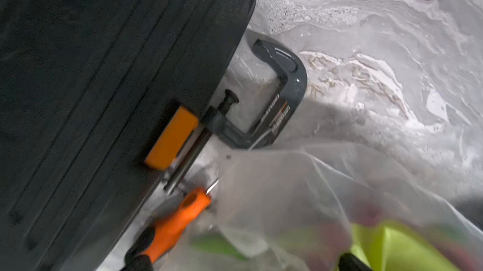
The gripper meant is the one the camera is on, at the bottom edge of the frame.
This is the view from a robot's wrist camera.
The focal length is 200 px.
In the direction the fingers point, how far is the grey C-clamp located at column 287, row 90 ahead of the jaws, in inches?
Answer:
About 4.5in.
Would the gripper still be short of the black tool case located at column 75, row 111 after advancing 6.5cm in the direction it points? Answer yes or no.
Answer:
no
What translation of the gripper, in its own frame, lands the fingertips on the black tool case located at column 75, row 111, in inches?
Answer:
It's 3.5in to the left, 2.4in up and 1.5in forward in the gripper's frame.
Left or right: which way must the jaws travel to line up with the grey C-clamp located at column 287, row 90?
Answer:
Right, I think.
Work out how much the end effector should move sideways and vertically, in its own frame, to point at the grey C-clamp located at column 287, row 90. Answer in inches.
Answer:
Aligning the claw with the grey C-clamp located at column 287, row 90 in the tool frame takes 1.3in to the right and 2.3in up.
